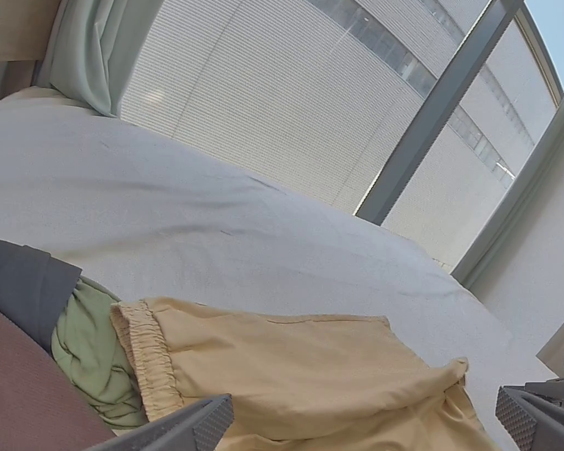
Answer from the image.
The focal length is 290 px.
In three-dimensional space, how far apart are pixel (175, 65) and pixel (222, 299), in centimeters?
96.3 centimeters.
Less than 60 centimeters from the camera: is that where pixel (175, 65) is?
No.
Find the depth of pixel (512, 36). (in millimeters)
1181 millimeters.
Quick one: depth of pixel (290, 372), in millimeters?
282 millimeters.
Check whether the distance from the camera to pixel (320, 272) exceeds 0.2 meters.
Yes.
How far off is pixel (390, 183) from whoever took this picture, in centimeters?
139.9 centimeters.
